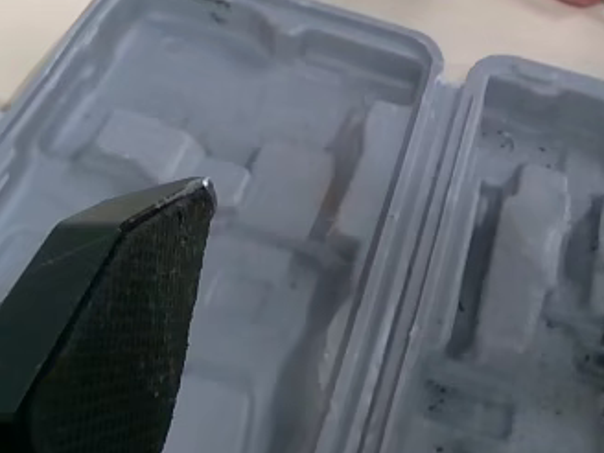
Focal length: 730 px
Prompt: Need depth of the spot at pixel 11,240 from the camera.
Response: Its depth is about 216 millimetres.

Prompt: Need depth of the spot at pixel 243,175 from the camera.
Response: Its depth is about 225 millimetres.

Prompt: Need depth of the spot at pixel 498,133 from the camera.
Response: Its depth is about 234 millimetres.

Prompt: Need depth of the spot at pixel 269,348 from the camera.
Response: Its depth is about 201 millimetres.

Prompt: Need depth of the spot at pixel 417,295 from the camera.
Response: Its depth is about 198 millimetres.

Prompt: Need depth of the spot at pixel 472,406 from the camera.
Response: Its depth is about 194 millimetres.

